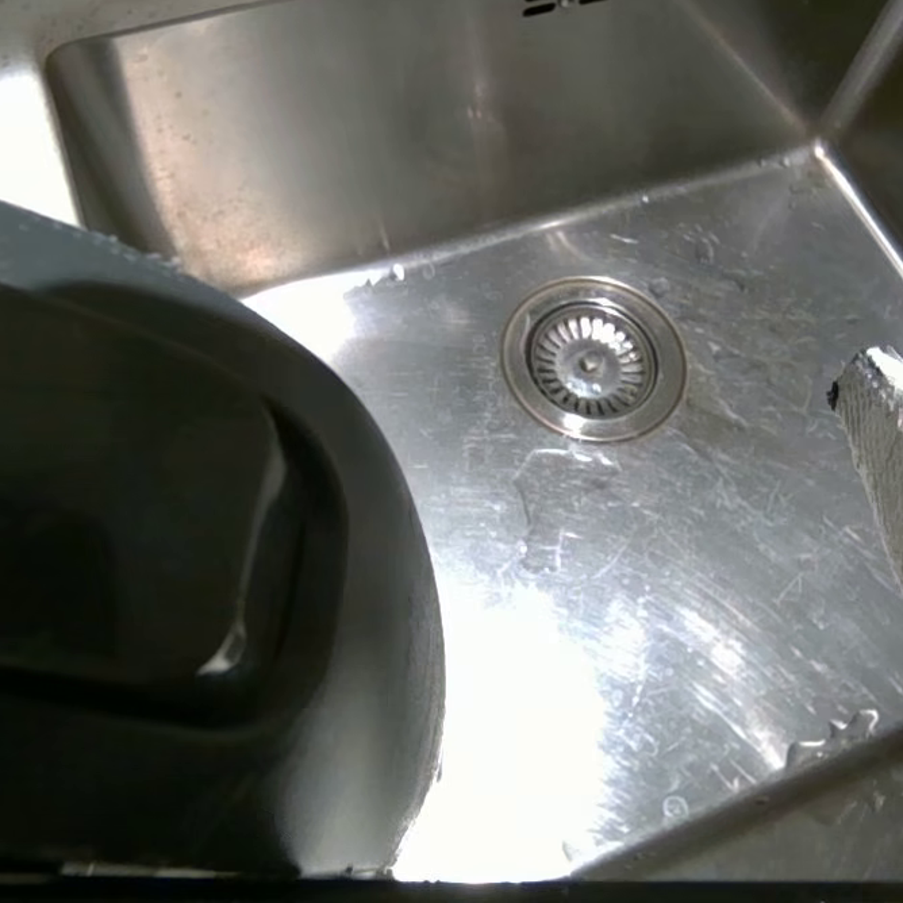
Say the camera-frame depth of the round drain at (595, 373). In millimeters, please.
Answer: I'd say 566 mm.
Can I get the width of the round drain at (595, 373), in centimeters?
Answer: I'd say 11.6 cm.
